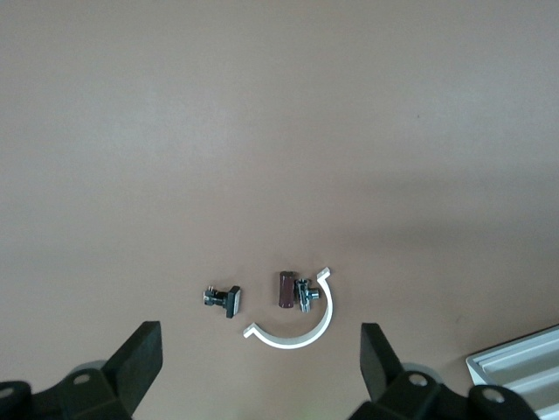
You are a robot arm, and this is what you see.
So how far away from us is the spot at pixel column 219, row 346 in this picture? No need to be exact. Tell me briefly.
About 0.65 m from the camera.
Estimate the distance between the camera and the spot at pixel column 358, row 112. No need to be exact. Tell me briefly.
0.57 m.
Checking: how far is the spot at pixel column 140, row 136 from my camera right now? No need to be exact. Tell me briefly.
It's about 0.58 m away.
